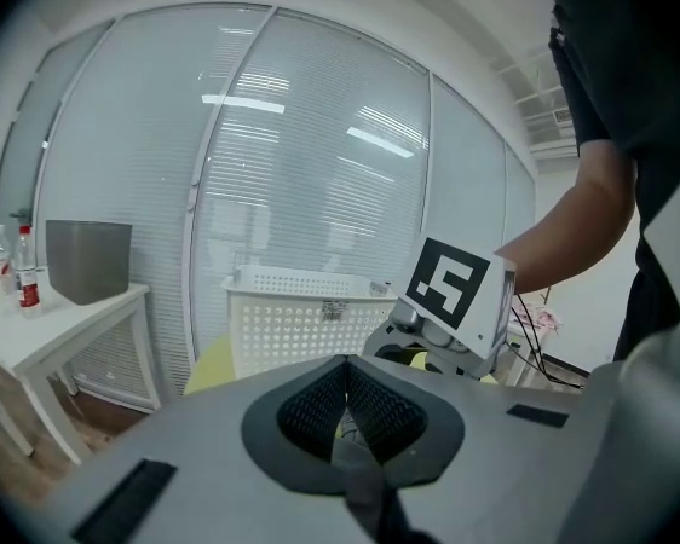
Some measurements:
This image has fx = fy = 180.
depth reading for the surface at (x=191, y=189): 21.4 inches
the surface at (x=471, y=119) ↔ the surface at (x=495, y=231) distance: 37.2 inches
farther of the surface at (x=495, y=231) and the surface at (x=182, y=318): The surface at (x=495, y=231)
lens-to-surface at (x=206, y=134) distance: 20.3 inches
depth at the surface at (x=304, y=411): 2.6 inches
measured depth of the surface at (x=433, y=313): 5.0 inches
